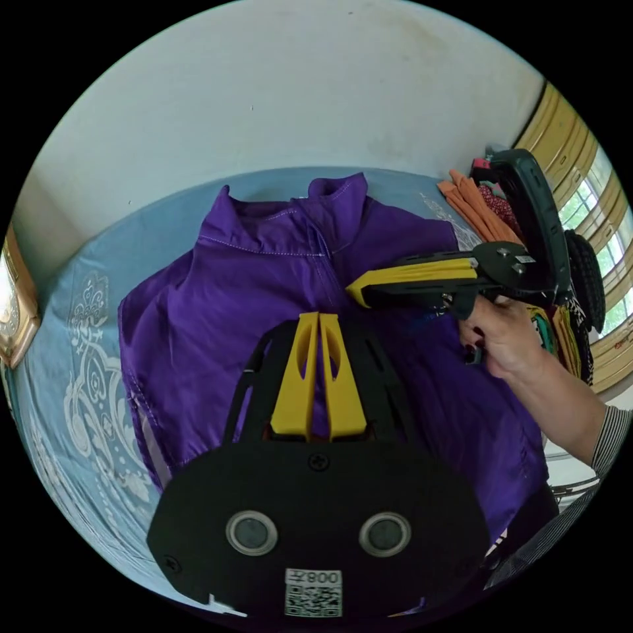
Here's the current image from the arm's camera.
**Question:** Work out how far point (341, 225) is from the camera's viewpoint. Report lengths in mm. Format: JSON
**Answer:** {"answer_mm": 296}

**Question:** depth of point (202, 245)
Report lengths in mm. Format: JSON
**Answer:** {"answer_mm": 224}

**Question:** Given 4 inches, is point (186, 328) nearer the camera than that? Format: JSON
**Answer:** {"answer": false}

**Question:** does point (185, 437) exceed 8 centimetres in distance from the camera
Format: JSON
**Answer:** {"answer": true}

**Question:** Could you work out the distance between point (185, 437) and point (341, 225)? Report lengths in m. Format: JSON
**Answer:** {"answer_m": 0.389}

